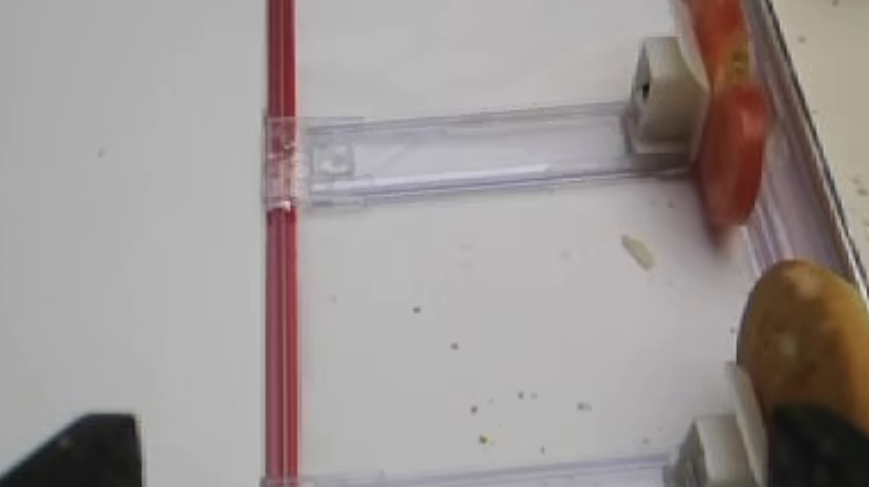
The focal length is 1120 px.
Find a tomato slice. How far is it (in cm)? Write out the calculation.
Location: (737, 120)
Endpoints: (719, 228), (741, 83)
Apparent span = sqrt((741 - 719)^2 + (228 - 83)^2) = 147 px
True span ≈ 4.7 cm
Distance = focal length * true span / apparent span = 1120 * 4.7 / 147 = 35.8 cm
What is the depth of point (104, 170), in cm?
40.8
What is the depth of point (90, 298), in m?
0.378
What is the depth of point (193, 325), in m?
0.372
